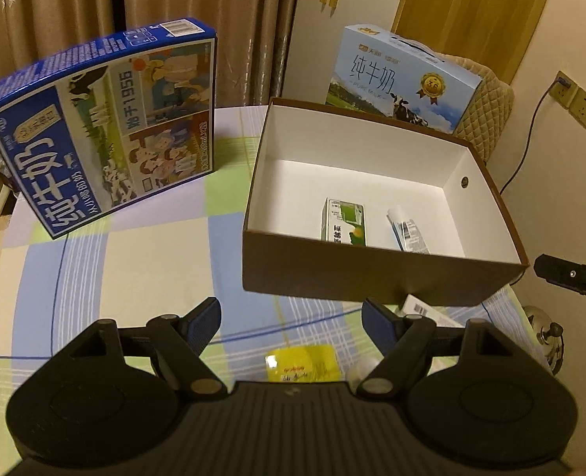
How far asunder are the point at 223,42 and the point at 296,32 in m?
0.364

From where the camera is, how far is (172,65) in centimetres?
26.3

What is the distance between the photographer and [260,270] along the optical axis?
11.56 inches

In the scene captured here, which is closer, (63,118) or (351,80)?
(63,118)

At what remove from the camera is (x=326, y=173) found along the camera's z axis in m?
0.477

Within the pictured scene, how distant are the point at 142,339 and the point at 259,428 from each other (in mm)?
58

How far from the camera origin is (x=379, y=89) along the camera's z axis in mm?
494

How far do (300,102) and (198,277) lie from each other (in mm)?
279

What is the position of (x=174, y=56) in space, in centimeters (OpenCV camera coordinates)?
(-12.9, -19.7, 25.5)

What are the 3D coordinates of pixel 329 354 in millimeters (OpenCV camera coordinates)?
(40, 128, 302)

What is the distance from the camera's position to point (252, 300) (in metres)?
0.333

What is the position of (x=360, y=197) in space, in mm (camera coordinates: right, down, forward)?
(108, -64, 456)

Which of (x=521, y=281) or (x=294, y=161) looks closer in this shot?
(x=294, y=161)

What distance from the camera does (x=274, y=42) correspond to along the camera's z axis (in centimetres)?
114.7

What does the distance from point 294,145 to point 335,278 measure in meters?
0.249

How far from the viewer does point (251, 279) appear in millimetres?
313

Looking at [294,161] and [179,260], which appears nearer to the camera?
[179,260]

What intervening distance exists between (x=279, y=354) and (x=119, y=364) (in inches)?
9.13

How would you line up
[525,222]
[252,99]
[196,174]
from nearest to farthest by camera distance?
[196,174]
[525,222]
[252,99]

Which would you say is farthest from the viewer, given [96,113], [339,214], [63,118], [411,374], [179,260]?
[339,214]

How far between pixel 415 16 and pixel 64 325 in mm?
829

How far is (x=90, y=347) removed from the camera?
7.3 cm

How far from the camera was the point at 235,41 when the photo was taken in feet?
3.700
